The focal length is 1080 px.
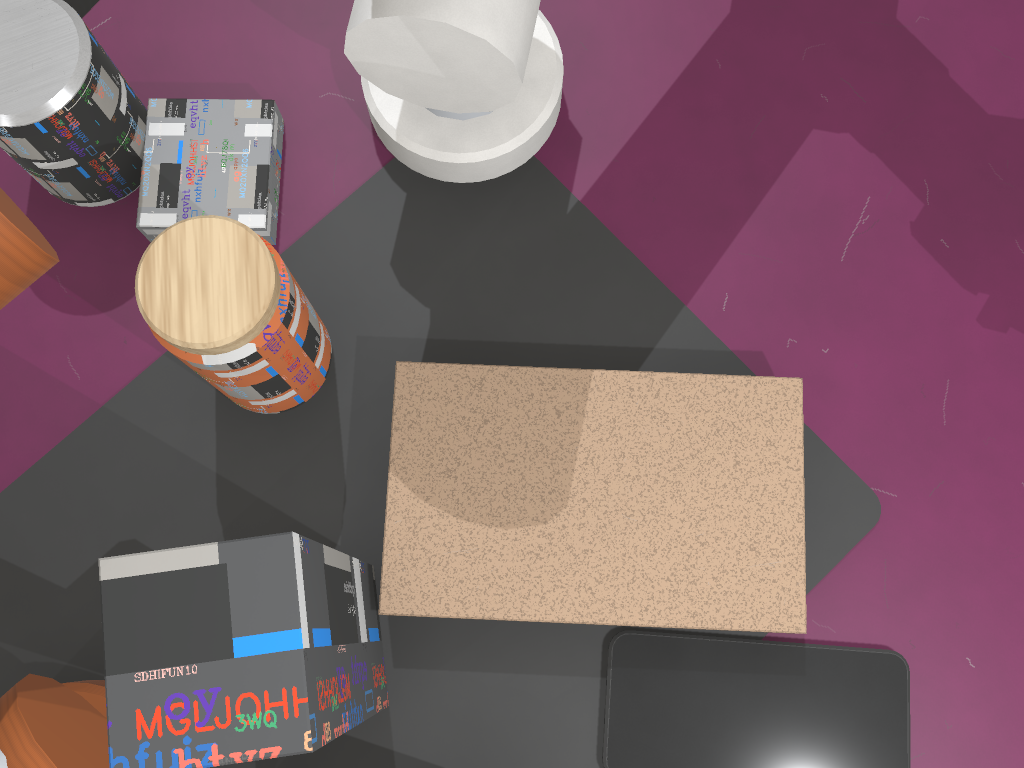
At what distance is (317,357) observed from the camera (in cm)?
56.0

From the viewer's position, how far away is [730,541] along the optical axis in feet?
1.76

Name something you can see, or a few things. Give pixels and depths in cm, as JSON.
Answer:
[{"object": "box", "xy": [211, 163], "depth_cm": 59.8}]

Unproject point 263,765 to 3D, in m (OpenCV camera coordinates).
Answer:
(-0.128, 0.196, 0.553)

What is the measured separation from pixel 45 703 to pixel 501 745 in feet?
0.72

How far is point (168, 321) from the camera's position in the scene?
0.46m

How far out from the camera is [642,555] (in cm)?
53.6

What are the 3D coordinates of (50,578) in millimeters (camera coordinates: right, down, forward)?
(-246, 104, 574)

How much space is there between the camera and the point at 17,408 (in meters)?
0.60

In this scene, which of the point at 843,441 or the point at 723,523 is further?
the point at 843,441

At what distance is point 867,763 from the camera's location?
54.3 cm

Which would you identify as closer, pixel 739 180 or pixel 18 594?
pixel 18 594

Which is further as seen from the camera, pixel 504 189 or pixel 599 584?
pixel 504 189

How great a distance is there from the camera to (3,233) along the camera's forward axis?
35.6 cm

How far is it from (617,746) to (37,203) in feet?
1.46

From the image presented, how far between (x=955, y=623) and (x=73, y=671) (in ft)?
1.52

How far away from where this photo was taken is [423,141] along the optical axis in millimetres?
591

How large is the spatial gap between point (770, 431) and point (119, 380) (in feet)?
1.17
